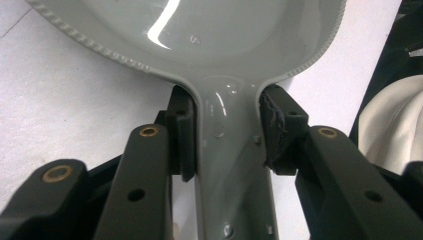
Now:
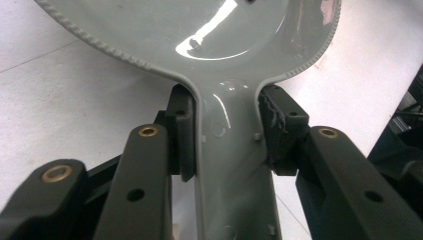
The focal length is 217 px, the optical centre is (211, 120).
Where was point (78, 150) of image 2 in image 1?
hidden
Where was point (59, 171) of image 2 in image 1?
on the gripper
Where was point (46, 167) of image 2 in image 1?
on the gripper
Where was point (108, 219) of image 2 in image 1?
on the gripper
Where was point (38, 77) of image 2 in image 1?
out of view
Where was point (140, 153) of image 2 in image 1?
on the gripper
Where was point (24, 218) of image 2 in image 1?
on the gripper
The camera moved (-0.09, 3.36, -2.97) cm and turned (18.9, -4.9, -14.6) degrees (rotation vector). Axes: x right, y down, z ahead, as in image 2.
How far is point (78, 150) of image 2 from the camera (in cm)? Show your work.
Same point in image 1: hidden, so can't triangulate
Depth by eye ≈ 11.6 cm
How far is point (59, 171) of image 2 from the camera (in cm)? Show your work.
Same point in image 1: it moves with the camera, so can't triangulate
Depth by eye ≈ 5.9 cm
